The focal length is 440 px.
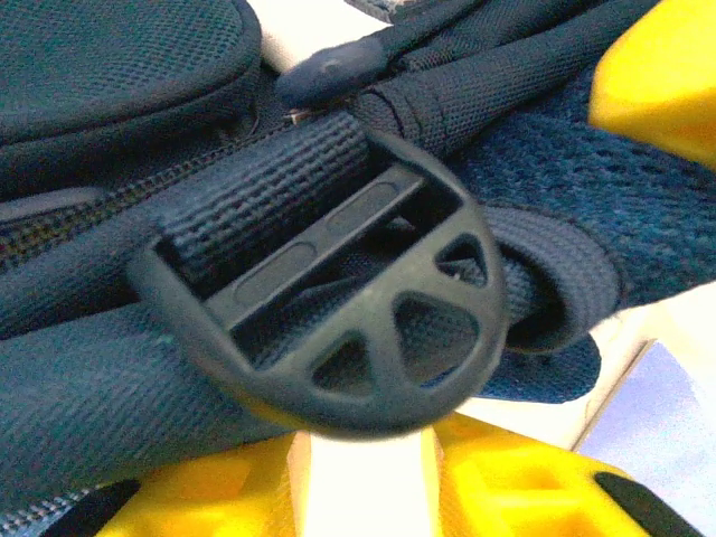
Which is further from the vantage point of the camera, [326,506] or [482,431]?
[326,506]

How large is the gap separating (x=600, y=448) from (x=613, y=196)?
24.4cm

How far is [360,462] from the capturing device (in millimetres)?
214

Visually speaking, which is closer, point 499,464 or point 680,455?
point 499,464

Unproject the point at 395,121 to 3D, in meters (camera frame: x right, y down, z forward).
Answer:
(0.006, -0.023, 0.069)

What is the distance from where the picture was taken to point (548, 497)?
0.06 m

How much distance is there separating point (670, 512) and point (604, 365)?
0.797 ft

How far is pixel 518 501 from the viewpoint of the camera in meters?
0.06

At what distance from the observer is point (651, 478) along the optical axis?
0.25m

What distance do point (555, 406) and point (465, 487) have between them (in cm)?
21.9

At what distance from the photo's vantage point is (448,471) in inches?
2.68

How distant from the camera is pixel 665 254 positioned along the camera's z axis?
0.06 metres

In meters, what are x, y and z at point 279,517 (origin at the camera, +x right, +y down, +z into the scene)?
(-0.012, 0.038, 0.066)

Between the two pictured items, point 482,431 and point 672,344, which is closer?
point 482,431

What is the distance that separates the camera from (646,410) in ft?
0.87

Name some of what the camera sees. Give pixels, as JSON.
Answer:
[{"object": "black buckle", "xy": [336, 302]}]

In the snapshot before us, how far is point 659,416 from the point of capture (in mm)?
265
